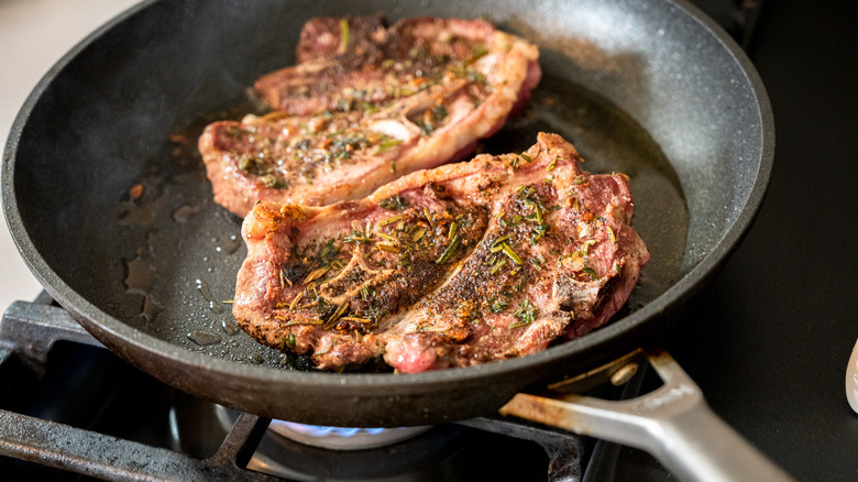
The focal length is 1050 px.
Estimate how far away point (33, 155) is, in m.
0.436
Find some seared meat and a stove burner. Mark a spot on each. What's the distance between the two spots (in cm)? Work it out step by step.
Seared meat: at (444, 263), depth ≈ 39.4 cm
Stove burner: at (343, 435), depth ≈ 39.5 cm
Difference across the image ≈ 7.5 cm
Depth difference = 39.5 - 39.4 = 0.1 cm
Straight-line distance = sqrt(difference across the image^2 + depth difference^2) = sqrt(7.5^2 + 0.1^2) = 7.5 cm
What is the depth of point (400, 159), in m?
0.452
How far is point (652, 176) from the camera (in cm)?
46.3
